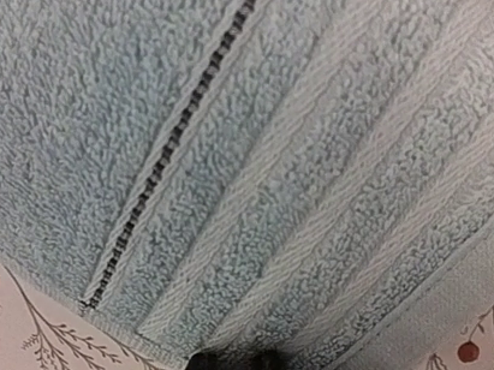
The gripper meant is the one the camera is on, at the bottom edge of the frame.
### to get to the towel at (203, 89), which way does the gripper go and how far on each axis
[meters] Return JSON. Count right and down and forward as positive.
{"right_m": -0.01, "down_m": -0.07, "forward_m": 0.01}

